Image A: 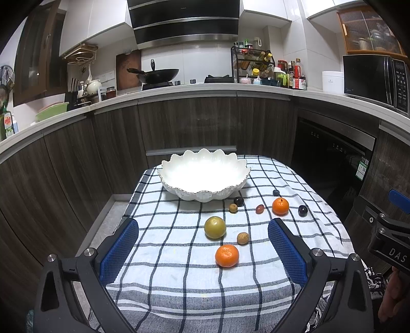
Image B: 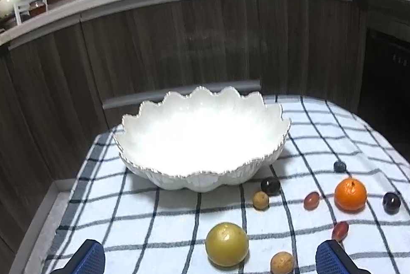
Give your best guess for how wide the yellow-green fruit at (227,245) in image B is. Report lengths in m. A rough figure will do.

0.05 m

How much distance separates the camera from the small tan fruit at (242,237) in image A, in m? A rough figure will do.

0.29 m

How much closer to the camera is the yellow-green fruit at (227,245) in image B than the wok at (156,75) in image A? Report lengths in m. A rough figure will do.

0.65 m

